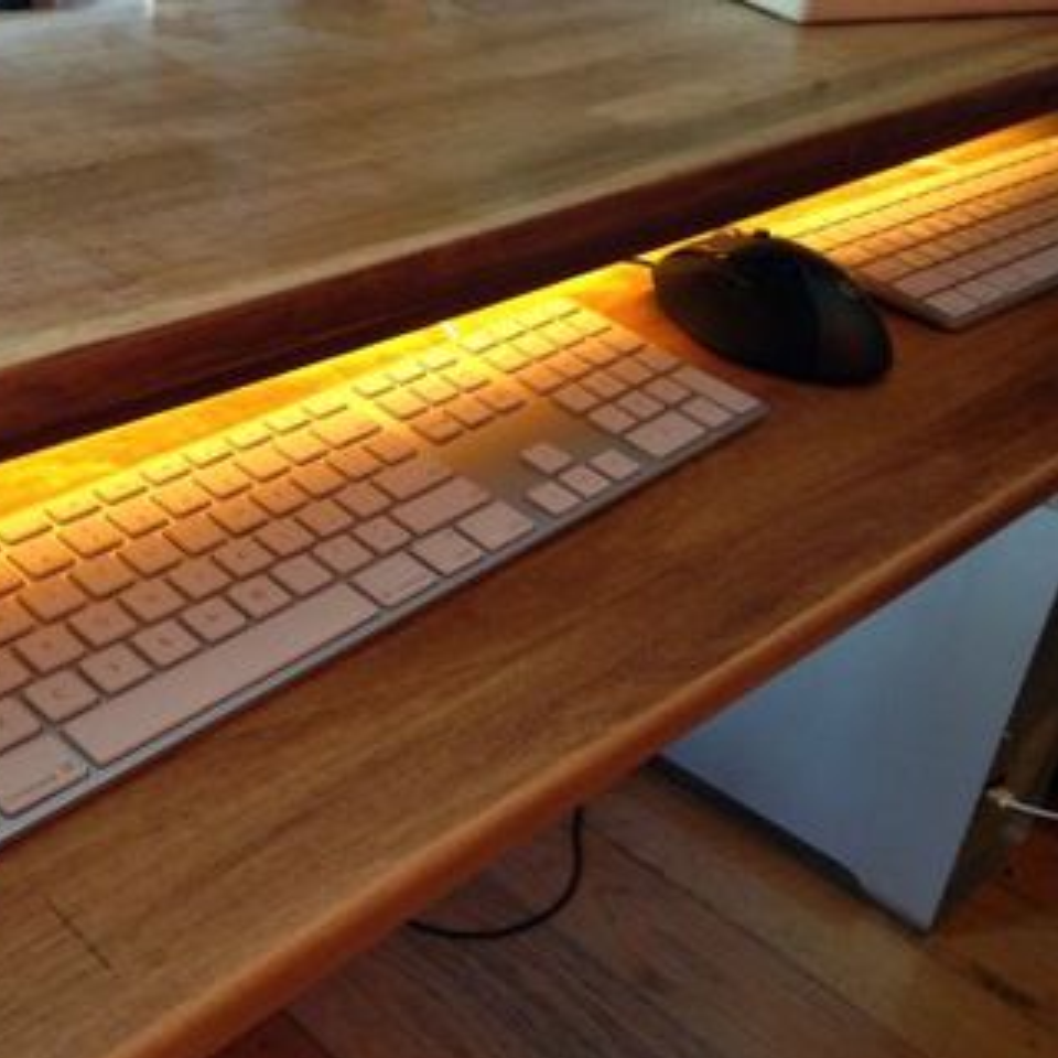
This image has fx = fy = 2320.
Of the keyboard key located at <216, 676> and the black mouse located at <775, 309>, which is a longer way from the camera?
The black mouse.
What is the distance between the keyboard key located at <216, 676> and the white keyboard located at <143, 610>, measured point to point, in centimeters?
3.7 cm.
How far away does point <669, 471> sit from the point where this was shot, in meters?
0.839 m.
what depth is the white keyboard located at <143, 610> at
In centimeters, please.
72.8 cm.
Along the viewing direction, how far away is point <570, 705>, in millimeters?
721 mm.
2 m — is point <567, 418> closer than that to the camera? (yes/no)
Yes.
